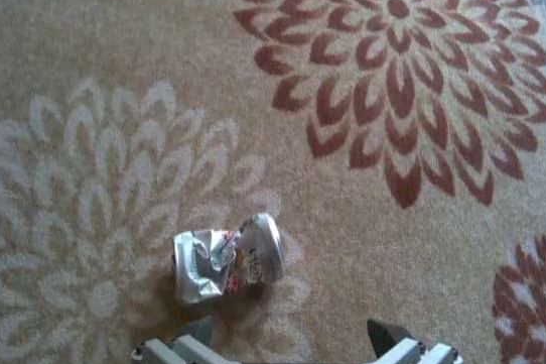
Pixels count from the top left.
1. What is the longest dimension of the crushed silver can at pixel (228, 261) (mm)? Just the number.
105
